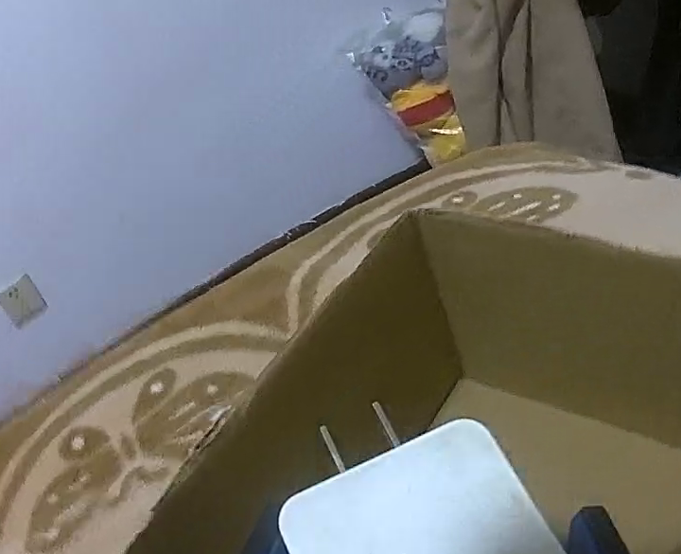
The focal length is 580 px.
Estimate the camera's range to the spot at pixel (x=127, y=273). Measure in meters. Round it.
about 1.19m
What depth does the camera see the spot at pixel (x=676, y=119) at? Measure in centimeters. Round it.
about 98cm
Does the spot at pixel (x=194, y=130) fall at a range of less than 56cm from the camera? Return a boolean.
false
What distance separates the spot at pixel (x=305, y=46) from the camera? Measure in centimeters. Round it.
about 116cm
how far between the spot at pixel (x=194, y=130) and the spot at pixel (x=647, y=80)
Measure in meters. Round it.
about 0.91m
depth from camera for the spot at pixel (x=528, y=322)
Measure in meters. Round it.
about 0.24m
